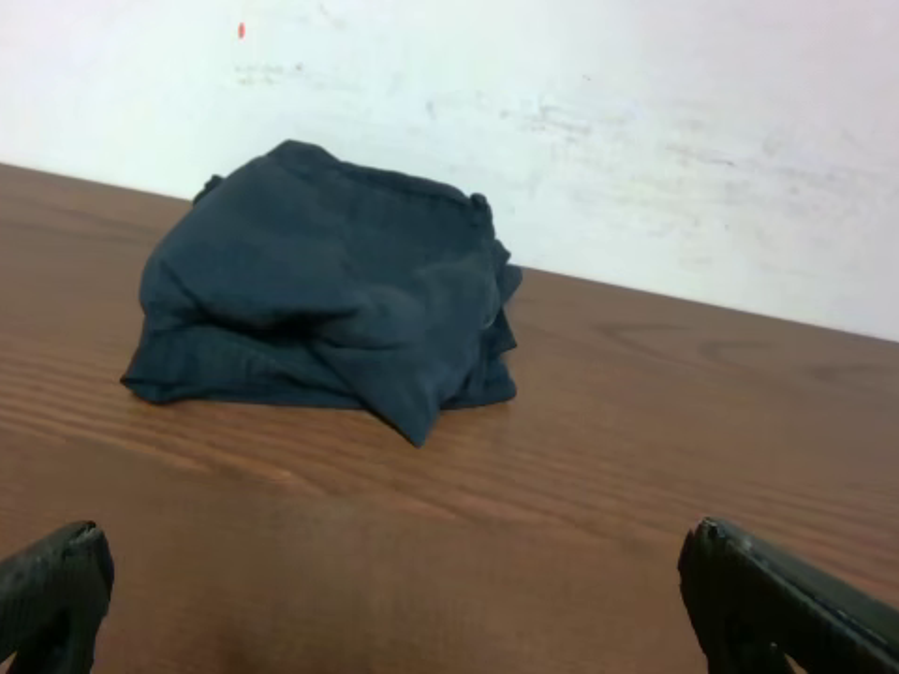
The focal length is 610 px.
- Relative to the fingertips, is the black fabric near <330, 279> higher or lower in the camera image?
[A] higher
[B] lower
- [A] higher
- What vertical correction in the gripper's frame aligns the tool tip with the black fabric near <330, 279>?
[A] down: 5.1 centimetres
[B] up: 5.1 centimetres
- [A] down: 5.1 centimetres
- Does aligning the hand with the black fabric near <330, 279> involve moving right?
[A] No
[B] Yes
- [A] No
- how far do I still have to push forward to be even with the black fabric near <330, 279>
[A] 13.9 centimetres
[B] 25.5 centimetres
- [B] 25.5 centimetres
